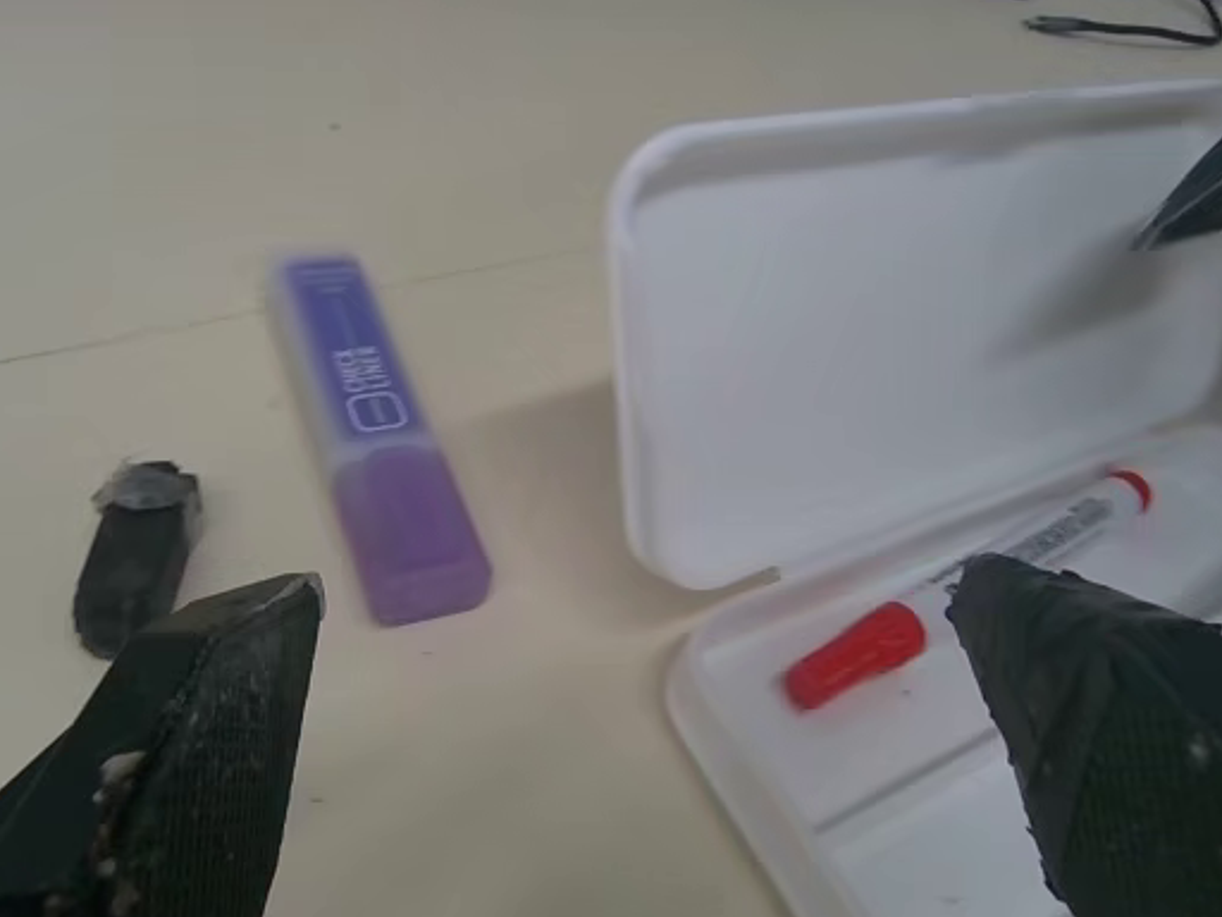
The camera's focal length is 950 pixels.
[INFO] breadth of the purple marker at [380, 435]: 2.5 centimeters
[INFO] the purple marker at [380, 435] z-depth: 21.5 centimeters
